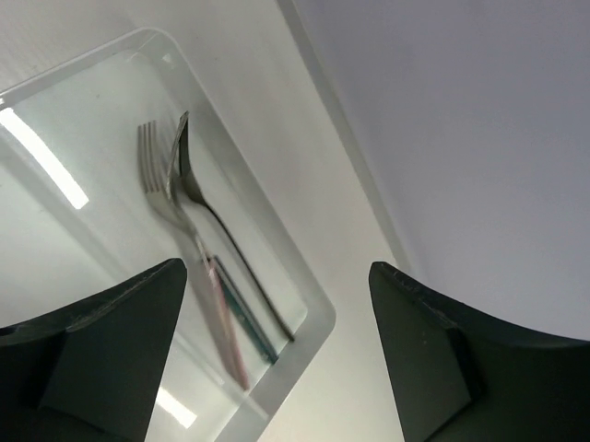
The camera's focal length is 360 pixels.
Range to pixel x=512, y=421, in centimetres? Estimated at 6.1cm.
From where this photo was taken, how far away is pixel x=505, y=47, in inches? Pixel x=505, y=47 sits about 9.4in away.
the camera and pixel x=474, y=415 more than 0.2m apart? no
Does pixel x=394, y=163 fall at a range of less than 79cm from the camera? yes
